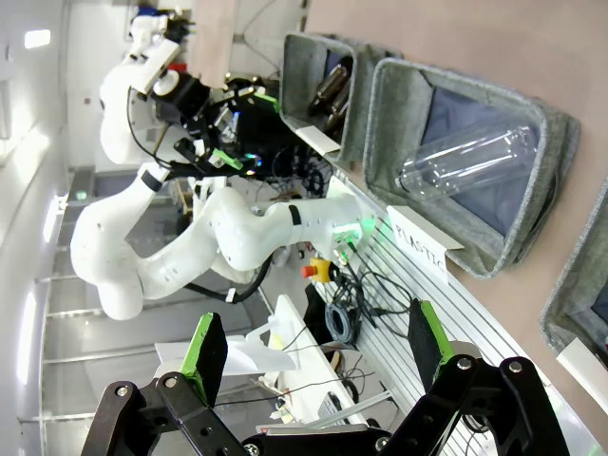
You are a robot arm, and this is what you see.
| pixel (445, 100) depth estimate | 48.9 cm. |
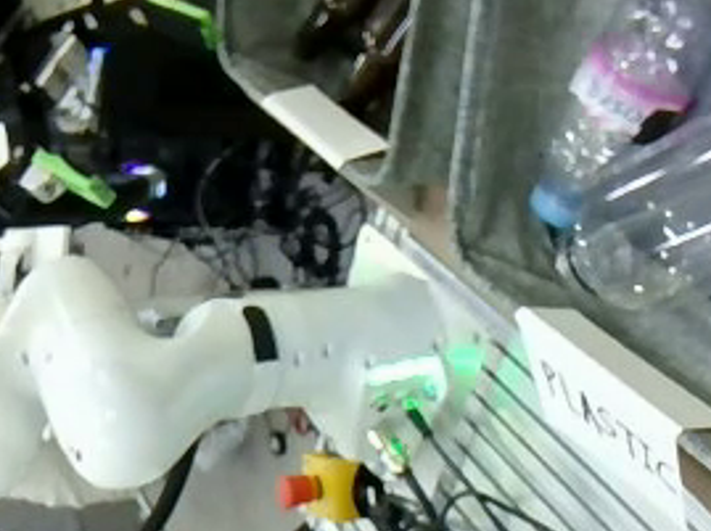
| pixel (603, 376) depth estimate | 47.9 cm. |
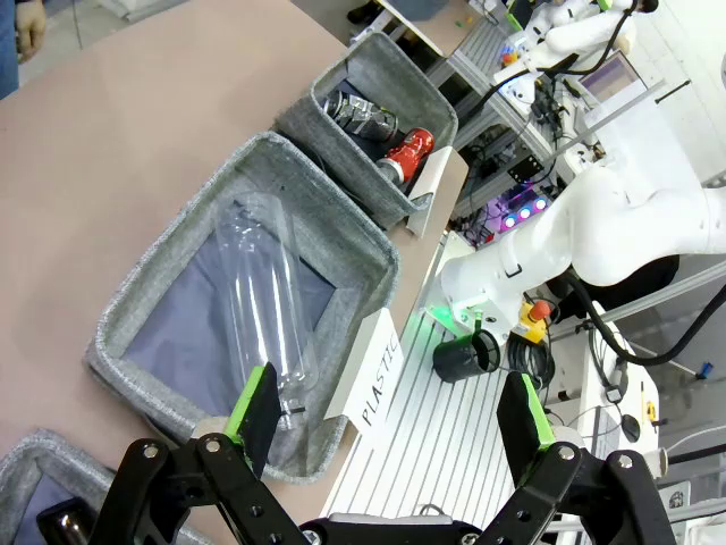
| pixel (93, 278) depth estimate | 34.5 cm. |
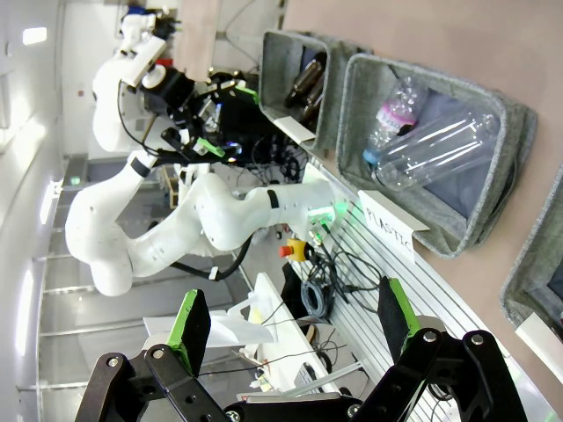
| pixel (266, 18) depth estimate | 182.3 cm. |
